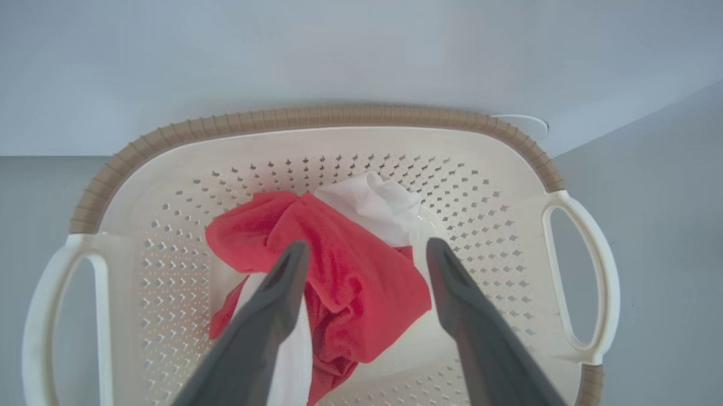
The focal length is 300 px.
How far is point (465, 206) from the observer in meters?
0.227

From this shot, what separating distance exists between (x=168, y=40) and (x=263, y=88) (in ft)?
0.159

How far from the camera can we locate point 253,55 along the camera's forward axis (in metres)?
0.132

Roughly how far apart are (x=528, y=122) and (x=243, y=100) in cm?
20.4

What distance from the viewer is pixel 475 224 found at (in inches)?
8.81

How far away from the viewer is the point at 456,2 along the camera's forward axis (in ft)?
0.361

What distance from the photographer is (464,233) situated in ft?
0.780

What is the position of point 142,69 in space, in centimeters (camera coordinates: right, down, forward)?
(-10.2, -6.2, 13.6)

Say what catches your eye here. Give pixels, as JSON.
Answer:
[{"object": "cream basket", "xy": [318, 117]}]

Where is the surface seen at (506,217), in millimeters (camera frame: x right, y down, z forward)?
(99, 10, 200)

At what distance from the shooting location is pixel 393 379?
26.3cm

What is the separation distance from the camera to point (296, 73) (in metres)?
0.148

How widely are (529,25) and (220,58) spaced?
0.450ft

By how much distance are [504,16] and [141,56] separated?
0.513 feet

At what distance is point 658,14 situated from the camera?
0.116 metres

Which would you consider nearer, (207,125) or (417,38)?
(417,38)

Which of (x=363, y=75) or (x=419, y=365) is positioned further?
(x=419, y=365)
